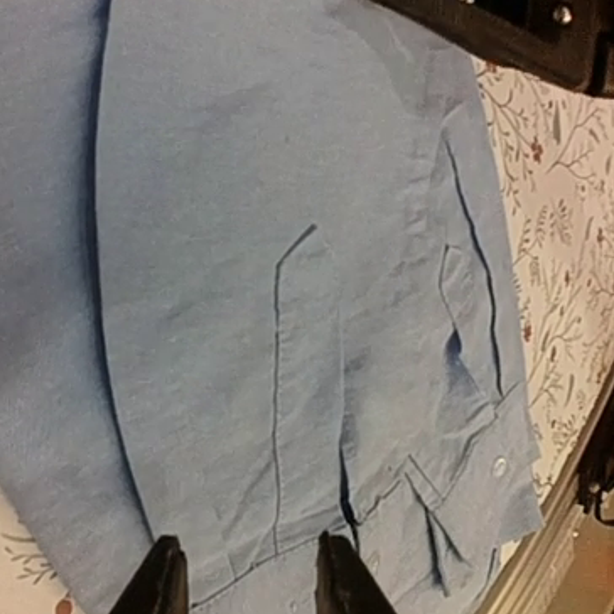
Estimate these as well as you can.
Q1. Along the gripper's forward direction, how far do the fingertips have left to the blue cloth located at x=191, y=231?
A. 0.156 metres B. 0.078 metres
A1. B

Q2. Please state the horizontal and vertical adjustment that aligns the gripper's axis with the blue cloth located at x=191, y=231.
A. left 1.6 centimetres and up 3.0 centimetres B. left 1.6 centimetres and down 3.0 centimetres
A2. A

